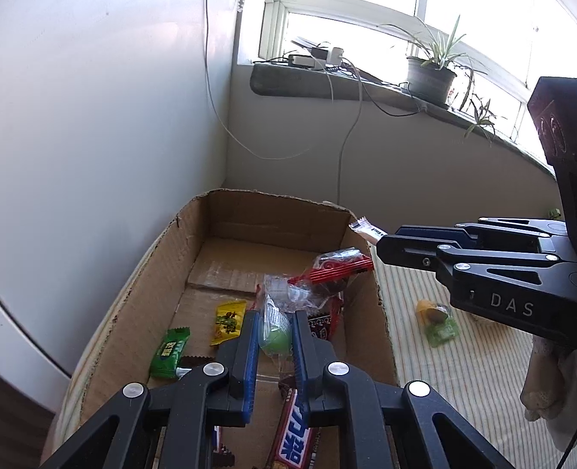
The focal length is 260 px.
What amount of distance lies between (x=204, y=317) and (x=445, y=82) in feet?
2.48

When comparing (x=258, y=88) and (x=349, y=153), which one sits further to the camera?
(x=349, y=153)

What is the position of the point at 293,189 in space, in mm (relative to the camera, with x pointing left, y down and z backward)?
(-13, -122, -707)

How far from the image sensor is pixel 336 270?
20.2 centimetres

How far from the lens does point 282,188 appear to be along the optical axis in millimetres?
708

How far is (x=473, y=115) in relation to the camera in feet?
1.48

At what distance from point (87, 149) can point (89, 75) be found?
0.216 feet

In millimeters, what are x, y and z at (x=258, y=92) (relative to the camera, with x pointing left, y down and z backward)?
(68, -341, -565)

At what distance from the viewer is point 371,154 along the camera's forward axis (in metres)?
0.63

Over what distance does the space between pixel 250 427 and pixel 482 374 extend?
0.24 m

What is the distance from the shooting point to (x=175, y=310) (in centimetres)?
21.4

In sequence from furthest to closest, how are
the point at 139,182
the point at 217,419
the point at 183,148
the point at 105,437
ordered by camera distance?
the point at 183,148 → the point at 139,182 → the point at 217,419 → the point at 105,437

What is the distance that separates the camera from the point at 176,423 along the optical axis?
50 millimetres

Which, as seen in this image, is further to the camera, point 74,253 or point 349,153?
point 349,153

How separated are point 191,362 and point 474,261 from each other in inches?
7.46

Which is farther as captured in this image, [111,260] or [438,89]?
[438,89]

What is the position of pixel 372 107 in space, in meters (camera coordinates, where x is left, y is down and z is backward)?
(-0.203, -0.309, -0.564)

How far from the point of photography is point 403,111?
0.56 metres

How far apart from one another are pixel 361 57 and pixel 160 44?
1.24 meters

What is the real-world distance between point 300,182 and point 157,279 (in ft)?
1.81

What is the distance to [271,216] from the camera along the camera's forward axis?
29.1 cm

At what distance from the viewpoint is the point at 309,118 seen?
0.60 metres

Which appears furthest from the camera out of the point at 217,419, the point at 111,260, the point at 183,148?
the point at 183,148
